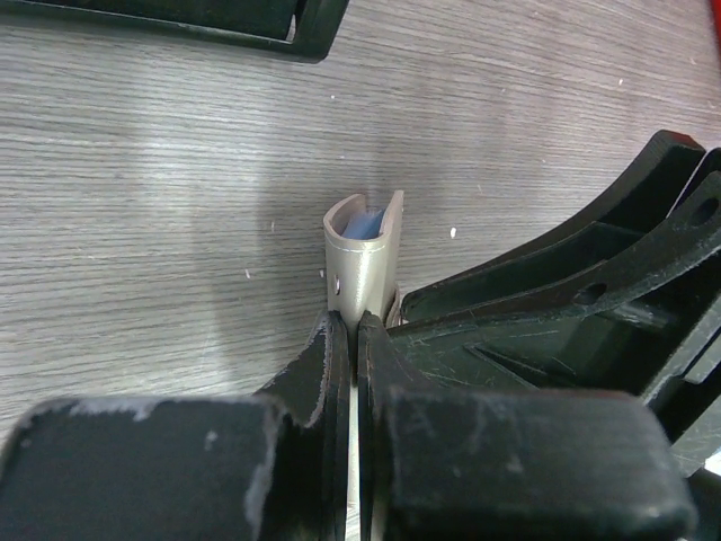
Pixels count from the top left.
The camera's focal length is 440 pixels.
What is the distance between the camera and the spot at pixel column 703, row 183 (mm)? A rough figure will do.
108
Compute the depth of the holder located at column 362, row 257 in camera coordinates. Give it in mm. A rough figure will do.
127
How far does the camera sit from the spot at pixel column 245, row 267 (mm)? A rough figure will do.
184
